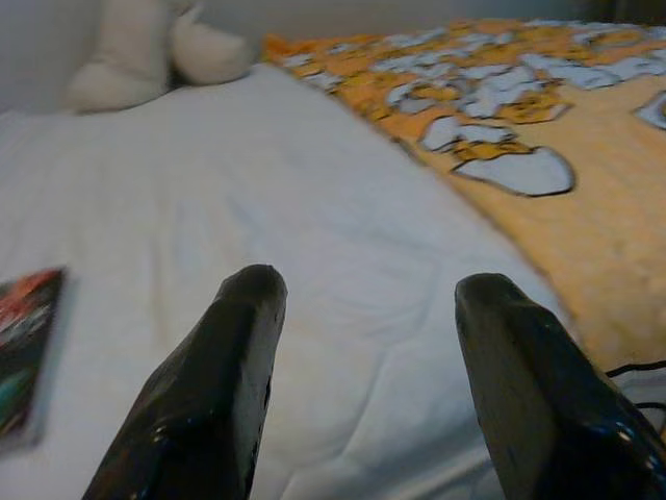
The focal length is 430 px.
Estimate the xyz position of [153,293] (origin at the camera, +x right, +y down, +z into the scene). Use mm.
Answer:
(-184, 42, 418)

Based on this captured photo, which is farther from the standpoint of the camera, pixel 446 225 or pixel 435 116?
pixel 435 116

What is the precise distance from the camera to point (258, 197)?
1.809 feet

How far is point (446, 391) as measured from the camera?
32.2cm

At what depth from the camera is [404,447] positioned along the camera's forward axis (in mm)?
308

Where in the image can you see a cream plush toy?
(147,53)

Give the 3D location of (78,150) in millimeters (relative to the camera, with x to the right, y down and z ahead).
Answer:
(-515, -199, 829)

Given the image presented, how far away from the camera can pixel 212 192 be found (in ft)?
1.902

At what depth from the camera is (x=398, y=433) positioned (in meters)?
0.309

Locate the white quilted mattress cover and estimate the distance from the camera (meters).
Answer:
(313, 261), 0.426 meters

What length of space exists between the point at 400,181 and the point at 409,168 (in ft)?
0.117

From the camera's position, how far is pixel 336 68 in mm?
1019

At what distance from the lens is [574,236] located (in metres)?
0.403

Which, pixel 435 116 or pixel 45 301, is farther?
pixel 435 116

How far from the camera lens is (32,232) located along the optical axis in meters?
0.554

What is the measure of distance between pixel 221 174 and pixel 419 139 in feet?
0.967

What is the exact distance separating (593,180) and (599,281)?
0.481 feet

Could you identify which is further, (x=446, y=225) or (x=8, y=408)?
(x=446, y=225)

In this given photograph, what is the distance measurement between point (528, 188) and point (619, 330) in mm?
180
